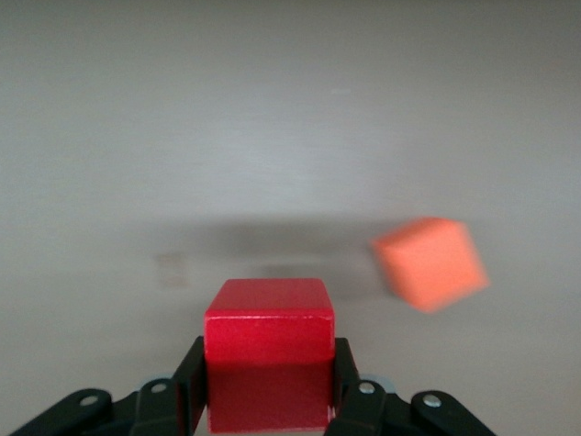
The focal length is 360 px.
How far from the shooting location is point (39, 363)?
0.27 metres

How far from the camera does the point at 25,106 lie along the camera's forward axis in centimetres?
25.8

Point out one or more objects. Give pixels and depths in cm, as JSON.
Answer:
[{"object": "red block", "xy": [268, 351], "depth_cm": 13.2}]

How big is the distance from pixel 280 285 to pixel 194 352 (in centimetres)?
4.8

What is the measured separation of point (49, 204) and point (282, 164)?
0.577 feet

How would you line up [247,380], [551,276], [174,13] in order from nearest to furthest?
[247,380] → [174,13] → [551,276]

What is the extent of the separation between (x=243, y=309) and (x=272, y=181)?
0.15m

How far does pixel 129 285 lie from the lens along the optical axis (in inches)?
10.70

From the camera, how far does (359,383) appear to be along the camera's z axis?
11.5 cm

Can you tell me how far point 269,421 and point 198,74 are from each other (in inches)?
9.08

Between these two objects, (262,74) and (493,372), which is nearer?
(262,74)

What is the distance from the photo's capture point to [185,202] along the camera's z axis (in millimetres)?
269

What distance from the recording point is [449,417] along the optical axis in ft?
0.32

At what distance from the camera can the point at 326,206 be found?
0.27m

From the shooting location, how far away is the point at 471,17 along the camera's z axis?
0.879 feet

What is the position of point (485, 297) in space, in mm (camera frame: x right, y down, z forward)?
(159, 65, 287)

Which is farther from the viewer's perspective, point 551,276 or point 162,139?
point 551,276

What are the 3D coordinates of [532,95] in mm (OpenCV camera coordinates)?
(189, -96, 275)
